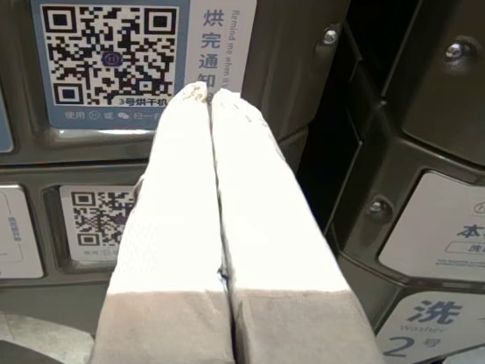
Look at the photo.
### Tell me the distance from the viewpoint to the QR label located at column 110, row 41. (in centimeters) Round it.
26

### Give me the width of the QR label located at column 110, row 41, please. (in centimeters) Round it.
6

